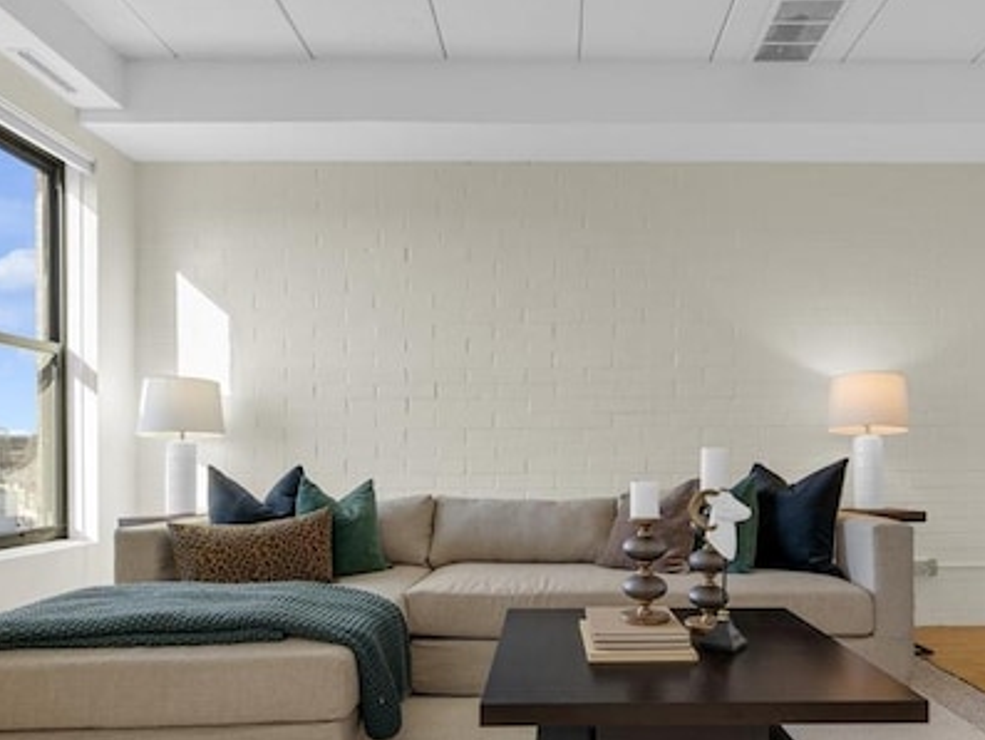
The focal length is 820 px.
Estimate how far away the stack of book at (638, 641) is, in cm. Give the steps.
Edge pixels: (581, 635), (690, 635)
True span ≈ 27.4 cm
Apparent span = 690 - 581 = 109 px
Depth = focal length * true span / apparent span = 820 * 27.4 / 109 = 206.1 cm
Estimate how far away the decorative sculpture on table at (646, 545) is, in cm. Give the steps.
Edge pixels: (639, 481), (647, 625)
True span ≈ 38.1 cm
Apparent span = sqrt((647 - 639)^2 + (625 - 481)^2) = 144 px
Depth = focal length * true span / apparent span = 820 * 38.1 / 144 = 217.0 cm
